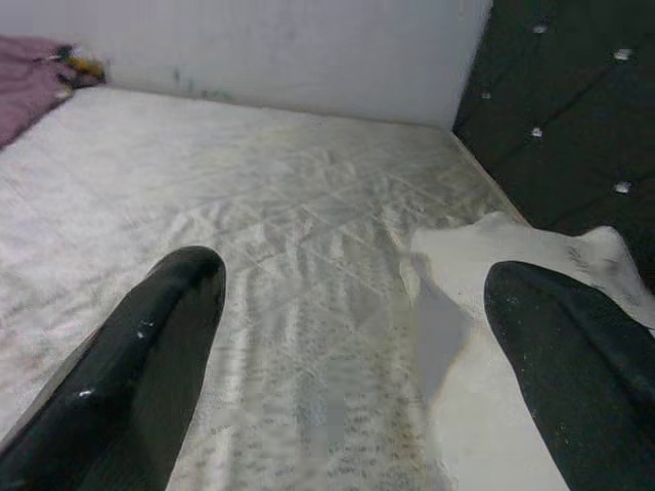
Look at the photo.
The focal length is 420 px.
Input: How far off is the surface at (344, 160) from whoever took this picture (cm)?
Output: 103.5 cm.
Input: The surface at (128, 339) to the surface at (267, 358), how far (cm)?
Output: Looks like 48.7 cm.
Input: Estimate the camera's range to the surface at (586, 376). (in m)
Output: 0.066 m from the camera.
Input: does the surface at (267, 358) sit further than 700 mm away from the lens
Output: No
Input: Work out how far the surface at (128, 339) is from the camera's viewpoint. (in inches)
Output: 2.5 in or so.
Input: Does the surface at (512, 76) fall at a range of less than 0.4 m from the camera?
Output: No
